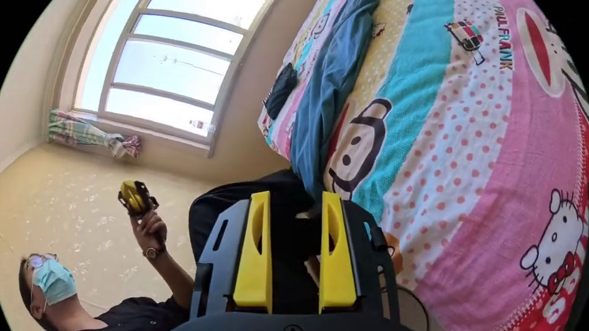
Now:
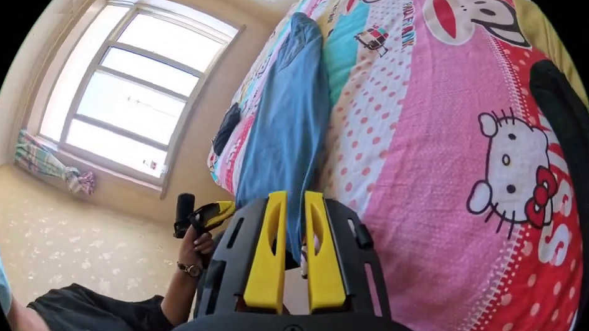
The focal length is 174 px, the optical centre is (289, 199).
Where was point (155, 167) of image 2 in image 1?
[202, 126]
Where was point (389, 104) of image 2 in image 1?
[489, 136]
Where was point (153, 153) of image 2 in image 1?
[198, 112]
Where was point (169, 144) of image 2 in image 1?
[215, 104]
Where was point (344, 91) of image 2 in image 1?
[441, 93]
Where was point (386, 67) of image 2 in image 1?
[486, 85]
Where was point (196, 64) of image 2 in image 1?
[239, 21]
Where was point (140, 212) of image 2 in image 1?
[188, 170]
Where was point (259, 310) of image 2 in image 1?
on the gripper
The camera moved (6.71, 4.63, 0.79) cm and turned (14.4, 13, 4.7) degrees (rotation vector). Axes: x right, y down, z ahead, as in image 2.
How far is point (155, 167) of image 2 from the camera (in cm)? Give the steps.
Same point in image 1: (202, 126)
Lens distortion: too large to triangulate
Estimated depth ≈ 128.1 cm
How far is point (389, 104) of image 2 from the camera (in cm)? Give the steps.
Same point in image 1: (489, 136)
Lens distortion: too large to triangulate
Estimated depth ≈ 13.8 cm
